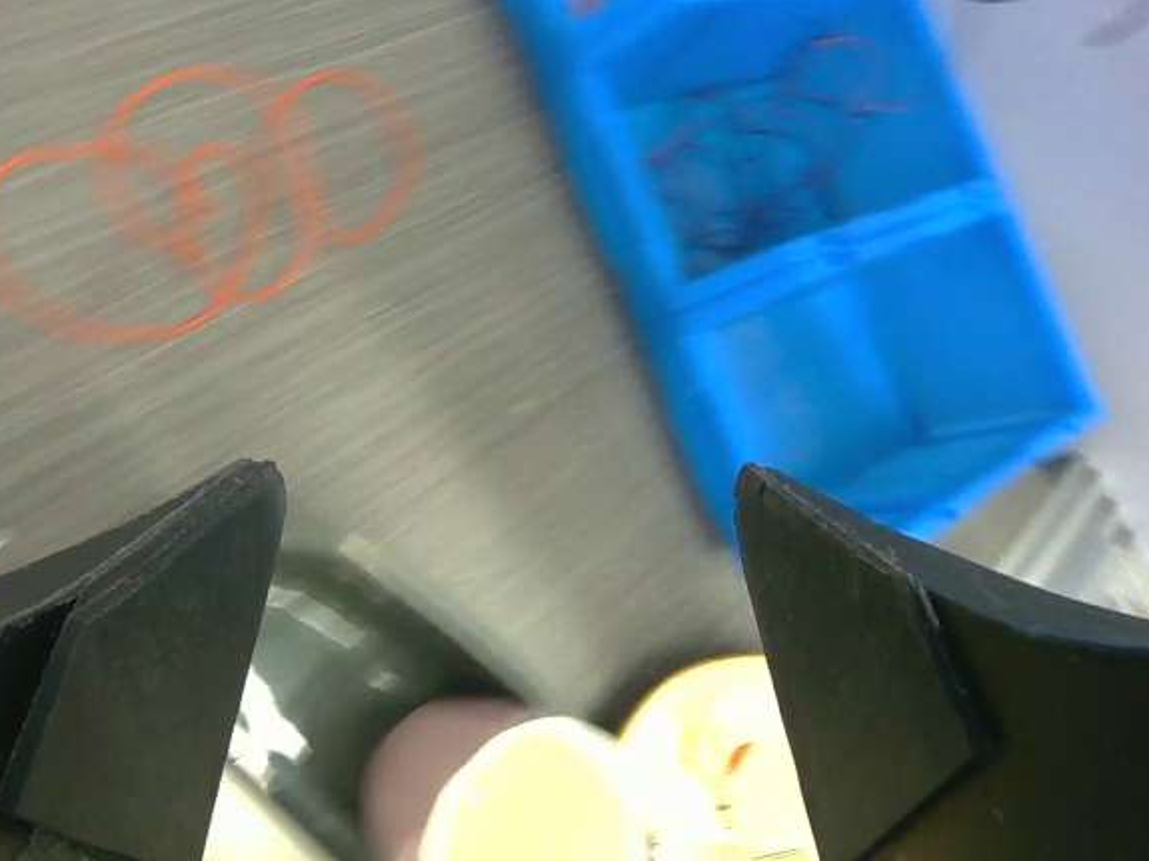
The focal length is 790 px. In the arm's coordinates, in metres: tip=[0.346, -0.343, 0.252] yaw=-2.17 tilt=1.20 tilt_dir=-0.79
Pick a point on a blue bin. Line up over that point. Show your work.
Blue bin: at (810, 240)
Where the gripper would land: (289, 558)
Offset right in the image ≈ 0.221 m
Offset up in the image ≈ 0.153 m
Image right, in the arm's axes = (cos(yaw), sin(yaw)) = (cos(-2.17), sin(-2.17)) = (-0.564, -0.826)
Image up, in the arm's axes = (-sin(yaw), cos(yaw)) = (0.826, -0.564)
Move = offset right · image right + offset up · image up = 0.221 · (-0.564, -0.826) + 0.153 · (0.826, -0.564) = (0.002, -0.269) m
Target = tip + move = (0.346, -0.343) + (0.002, -0.269) = (0.348, -0.612) m
Distance to move = √(0.002² + (-0.269)²) = 0.269 m
Lined up to begin with (within 0.02 m)? 0.269 ≥ 0.02, so no
